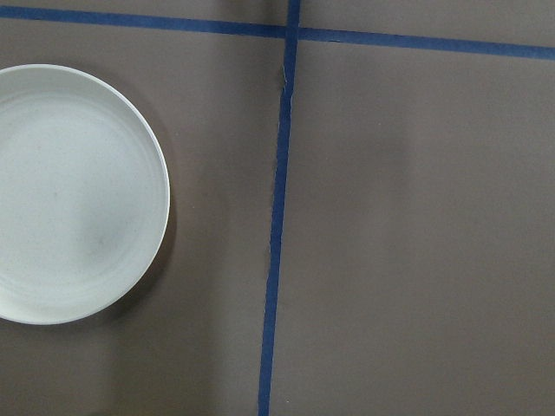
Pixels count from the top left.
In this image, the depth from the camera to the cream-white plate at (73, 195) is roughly 0.337 meters.
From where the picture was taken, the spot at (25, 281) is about 0.334 meters away.
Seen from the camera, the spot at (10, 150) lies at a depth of 0.334 meters.
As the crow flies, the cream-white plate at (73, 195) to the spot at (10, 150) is 0.063 meters.
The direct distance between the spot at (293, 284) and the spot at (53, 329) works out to 0.213 meters.
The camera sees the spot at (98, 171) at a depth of 0.335 meters.
